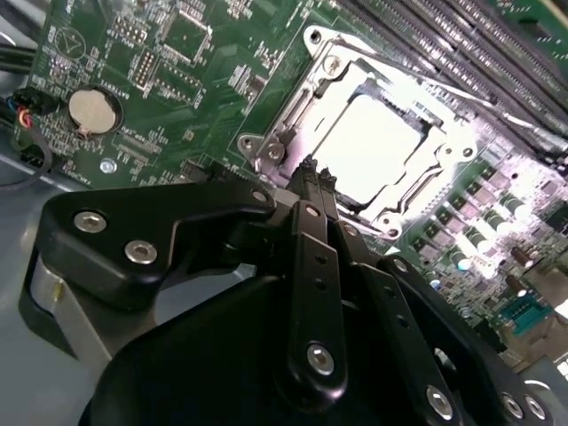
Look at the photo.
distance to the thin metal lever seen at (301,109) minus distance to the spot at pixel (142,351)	99mm
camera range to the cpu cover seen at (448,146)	167mm
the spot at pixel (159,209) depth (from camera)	86mm
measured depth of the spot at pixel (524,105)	161mm
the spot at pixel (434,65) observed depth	153mm
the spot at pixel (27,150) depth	160mm
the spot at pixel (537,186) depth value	185mm
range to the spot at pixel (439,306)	103mm
